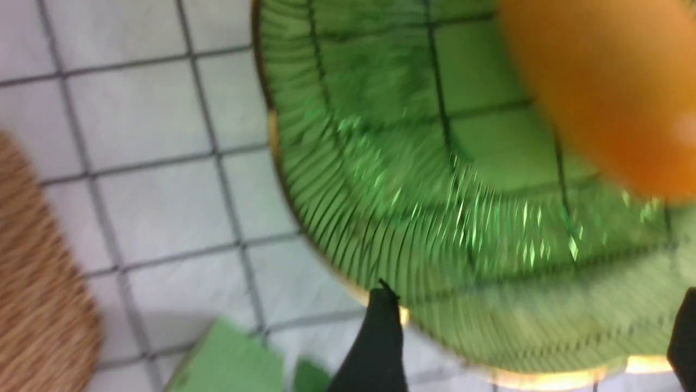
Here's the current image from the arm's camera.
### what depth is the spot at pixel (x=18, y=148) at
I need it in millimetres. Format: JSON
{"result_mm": 191}

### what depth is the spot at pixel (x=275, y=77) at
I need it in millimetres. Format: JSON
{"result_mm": 179}

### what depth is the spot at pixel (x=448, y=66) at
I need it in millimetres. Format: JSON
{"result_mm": 205}

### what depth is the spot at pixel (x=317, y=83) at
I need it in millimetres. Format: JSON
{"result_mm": 192}

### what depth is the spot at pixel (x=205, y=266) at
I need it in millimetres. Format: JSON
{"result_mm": 208}

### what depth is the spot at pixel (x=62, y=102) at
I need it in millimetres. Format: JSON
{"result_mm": 192}

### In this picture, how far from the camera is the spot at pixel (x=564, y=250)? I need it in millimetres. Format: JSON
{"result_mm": 219}

